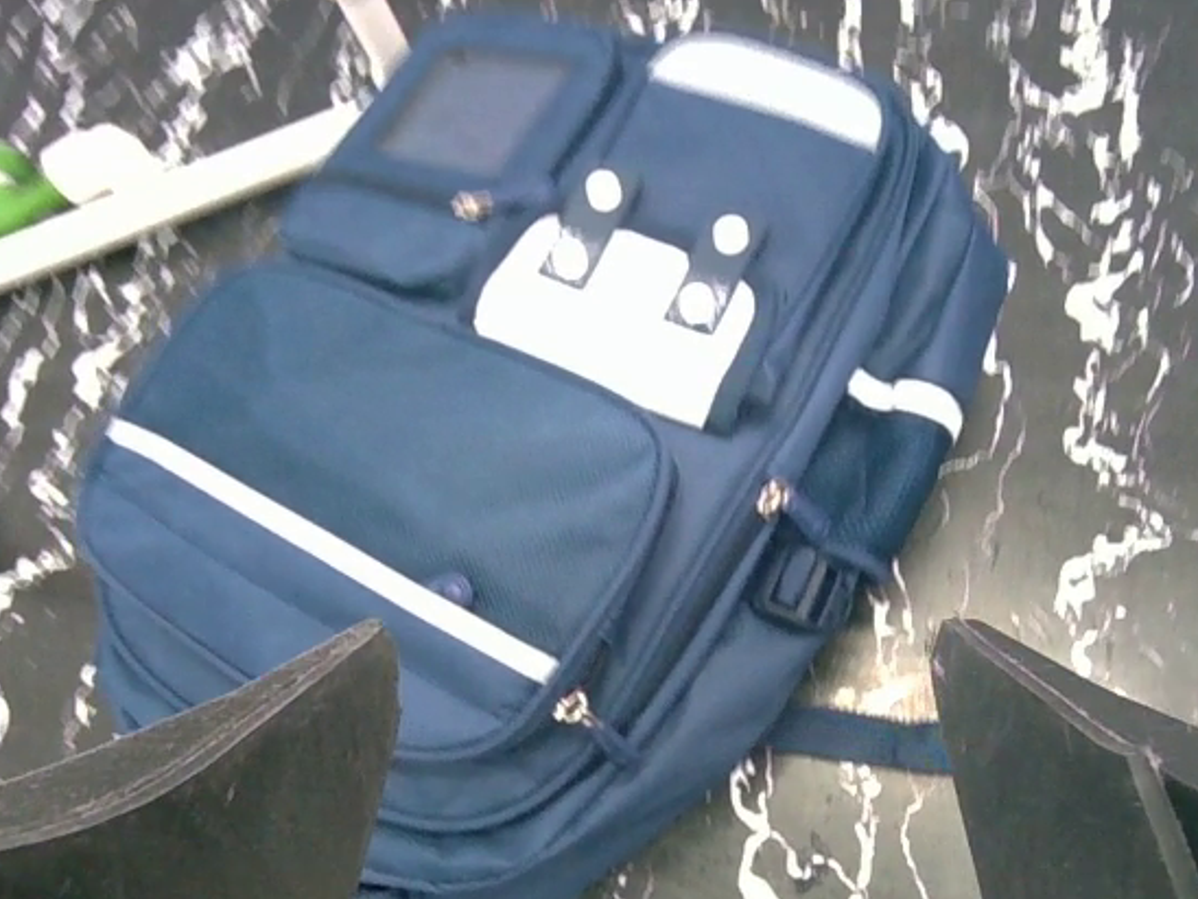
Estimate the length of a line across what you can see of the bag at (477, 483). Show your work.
True size ≈ 33.8 cm
Endpoints: (106, 435), (904, 540)
Size in the image = √((904 - 106)² + (540 - 435)²) = 805 px
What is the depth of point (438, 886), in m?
0.360
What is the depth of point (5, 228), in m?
0.640
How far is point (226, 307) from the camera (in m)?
0.406
